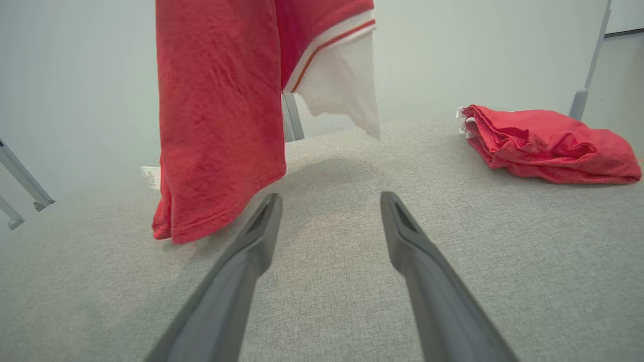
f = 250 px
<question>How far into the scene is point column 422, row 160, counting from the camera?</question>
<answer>The estimated depth of point column 422, row 160 from the camera is 34.2 cm.</answer>
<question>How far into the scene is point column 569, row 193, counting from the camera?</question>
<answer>The estimated depth of point column 569, row 193 from the camera is 24.6 cm.</answer>
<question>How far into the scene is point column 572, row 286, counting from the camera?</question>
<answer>The estimated depth of point column 572, row 286 from the camera is 17.8 cm.</answer>
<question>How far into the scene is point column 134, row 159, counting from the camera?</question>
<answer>The estimated depth of point column 134, row 159 from the camera is 87.7 cm.</answer>
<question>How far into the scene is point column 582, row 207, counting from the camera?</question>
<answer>The estimated depth of point column 582, row 207 from the camera is 22.8 cm.</answer>
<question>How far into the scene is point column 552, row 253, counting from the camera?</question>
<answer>The estimated depth of point column 552, row 253 from the camera is 20.0 cm.</answer>
